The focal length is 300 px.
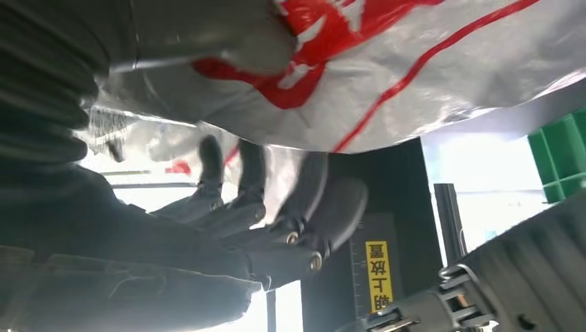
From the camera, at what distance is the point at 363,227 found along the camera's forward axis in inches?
10.24
